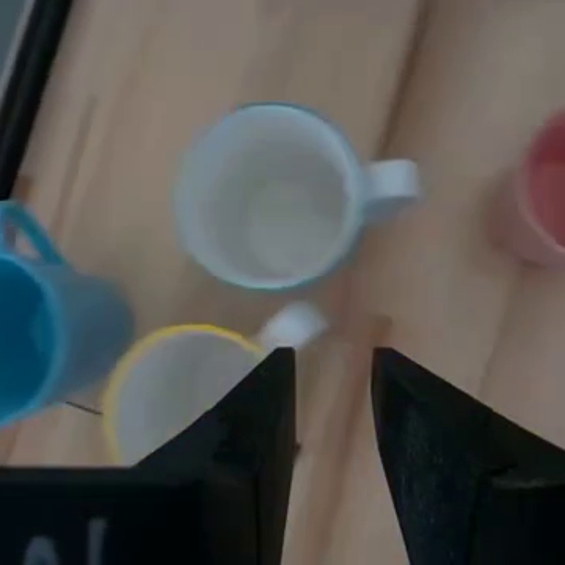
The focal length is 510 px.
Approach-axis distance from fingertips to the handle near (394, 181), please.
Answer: Still 0.13 meters.
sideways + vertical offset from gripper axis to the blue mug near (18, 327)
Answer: It's 0.18 meters to the left and 0.07 meters down.
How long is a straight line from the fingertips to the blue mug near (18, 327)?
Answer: It measures 0.27 meters.
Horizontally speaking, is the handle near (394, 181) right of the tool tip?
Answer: yes
